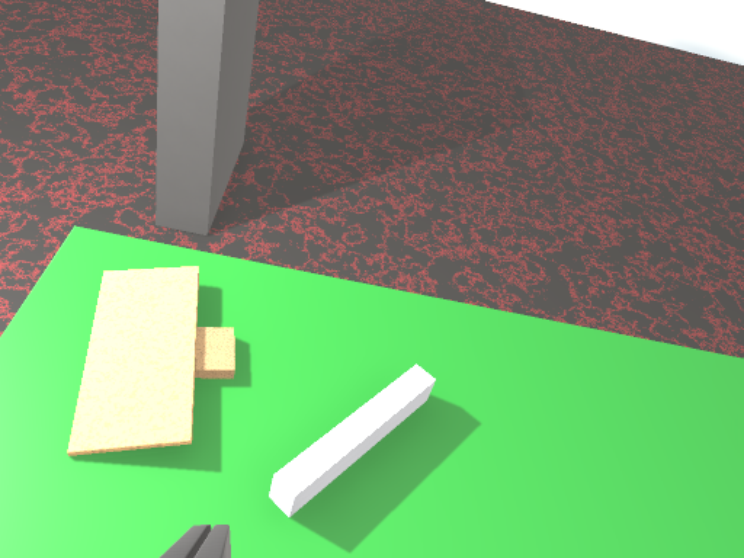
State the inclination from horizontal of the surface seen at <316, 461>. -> 0 degrees
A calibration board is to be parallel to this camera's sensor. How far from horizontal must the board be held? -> 50 degrees
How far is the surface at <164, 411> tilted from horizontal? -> 9 degrees
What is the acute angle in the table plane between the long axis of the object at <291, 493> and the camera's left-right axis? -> 49 degrees
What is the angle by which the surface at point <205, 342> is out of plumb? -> 90 degrees
